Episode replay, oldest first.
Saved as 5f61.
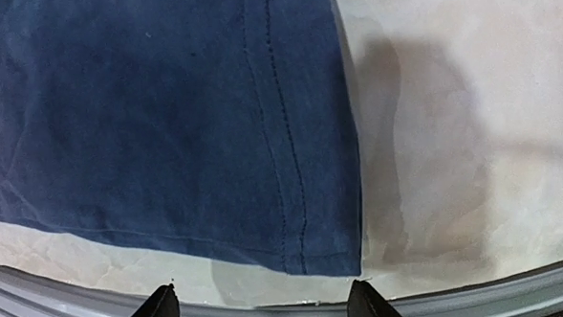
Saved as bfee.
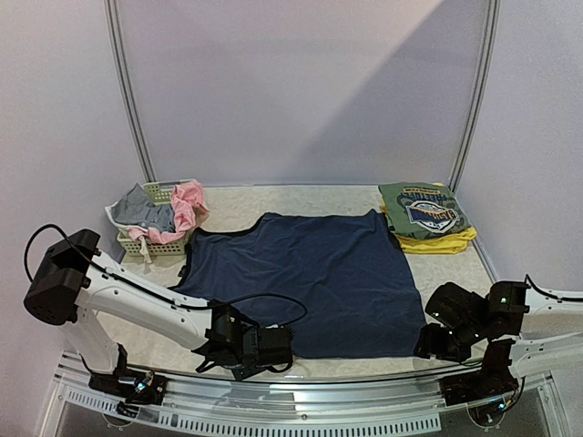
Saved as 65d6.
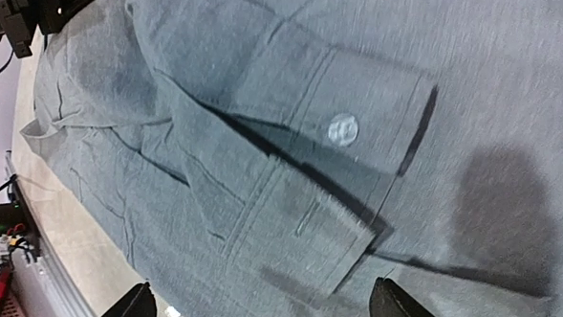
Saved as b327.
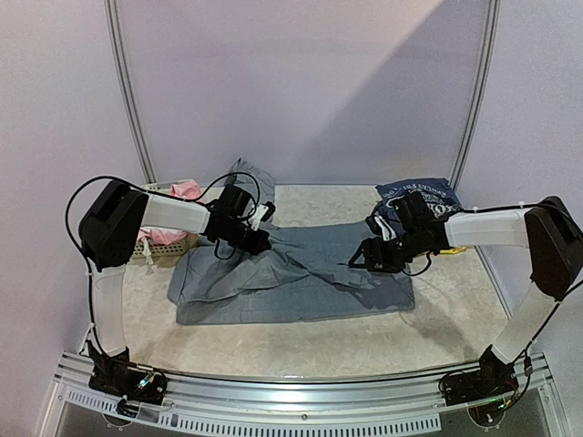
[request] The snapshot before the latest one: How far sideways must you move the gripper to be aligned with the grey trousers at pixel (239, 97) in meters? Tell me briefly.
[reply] Estimate: 0.011 m left.
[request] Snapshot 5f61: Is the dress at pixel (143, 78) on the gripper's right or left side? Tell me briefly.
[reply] Going by the photo, left.
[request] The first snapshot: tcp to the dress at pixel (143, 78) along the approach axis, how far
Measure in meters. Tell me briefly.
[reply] 0.037 m from the fingertips.
